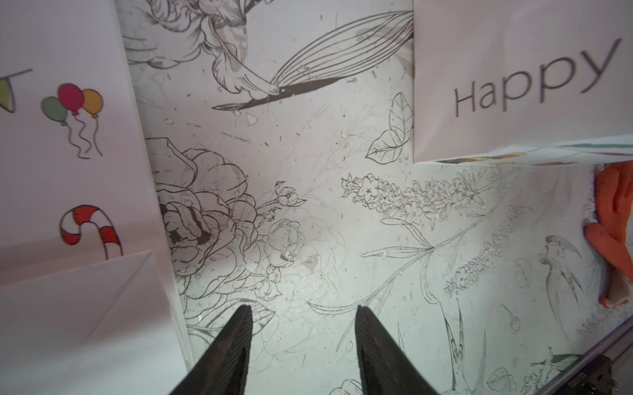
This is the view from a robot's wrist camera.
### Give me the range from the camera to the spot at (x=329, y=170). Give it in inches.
Estimated at 6.7 inches.

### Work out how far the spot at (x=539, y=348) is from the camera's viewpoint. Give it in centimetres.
It's roughly 28.5 centimetres from the lens.

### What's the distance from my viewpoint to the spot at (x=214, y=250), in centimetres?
Estimated at 14.2 centimetres.

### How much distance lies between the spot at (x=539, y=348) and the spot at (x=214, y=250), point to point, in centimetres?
About 41.4 centimetres, straight-line.

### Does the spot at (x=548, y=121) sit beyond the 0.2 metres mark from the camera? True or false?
false

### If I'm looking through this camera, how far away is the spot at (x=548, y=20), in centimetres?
That's 11.9 centimetres.

